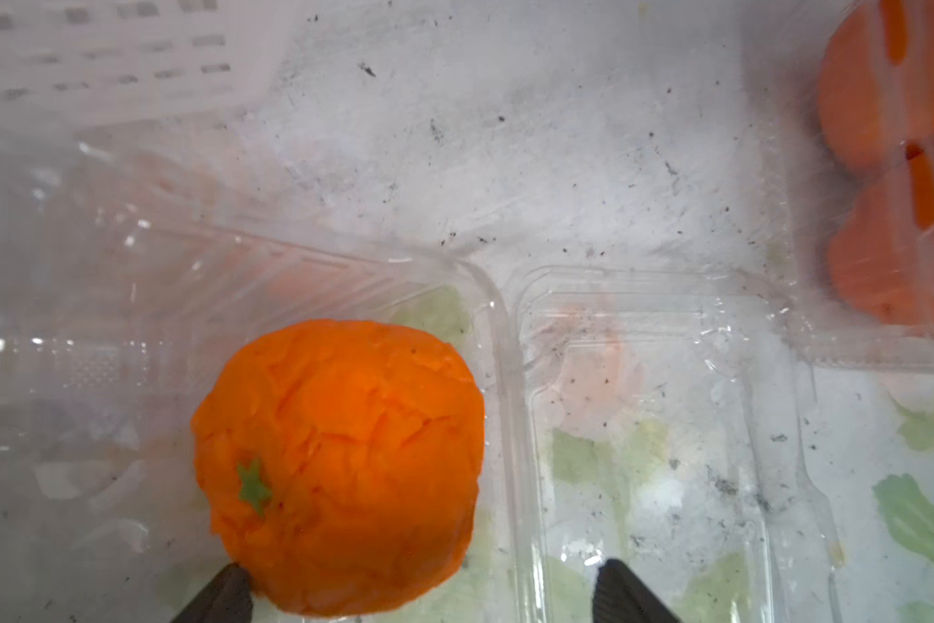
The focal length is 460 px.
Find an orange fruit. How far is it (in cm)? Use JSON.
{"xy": [341, 414], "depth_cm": 9.3}
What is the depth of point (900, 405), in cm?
19.6
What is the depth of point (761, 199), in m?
0.191
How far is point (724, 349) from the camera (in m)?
0.178
